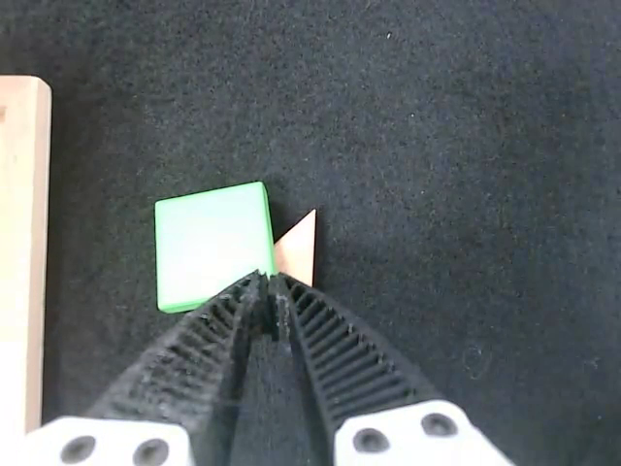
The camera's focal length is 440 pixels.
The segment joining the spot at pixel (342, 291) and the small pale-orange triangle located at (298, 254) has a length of 2.0 cm.
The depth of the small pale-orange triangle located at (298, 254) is 13.9 cm.
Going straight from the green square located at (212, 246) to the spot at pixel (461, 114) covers 9.8 cm.
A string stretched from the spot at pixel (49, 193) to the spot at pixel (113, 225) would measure 2.3 cm.
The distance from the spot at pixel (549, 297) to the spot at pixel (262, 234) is 9.9 cm.
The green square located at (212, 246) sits 13.1 cm from the camera.
